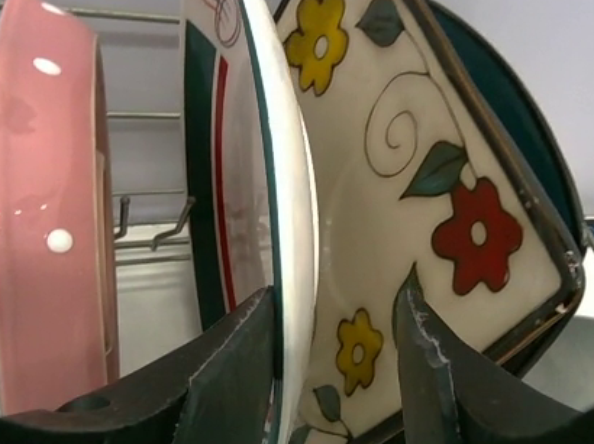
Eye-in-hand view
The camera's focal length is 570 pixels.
<question>Relative to the gripper, how far over to the left or right is the pink plate at 47,210?
1) right by 7 centimetres
2) left by 7 centimetres</question>
<answer>2) left by 7 centimetres</answer>
<question>Left or right: where is the cream floral square plate at 426,188 relative to the jaws?
1) right
2) left</question>
<answer>1) right</answer>
<question>Tell me whether the jaws would still fall short of the cream floral square plate at 426,188 once pushed 9 centimetres along their axis.
1) Yes
2) No</question>
<answer>2) No</answer>
<question>Need depth of the pink plate at 47,210 from the camera.
1) 46 centimetres
2) 26 centimetres
3) 14 centimetres</question>
<answer>3) 14 centimetres</answer>
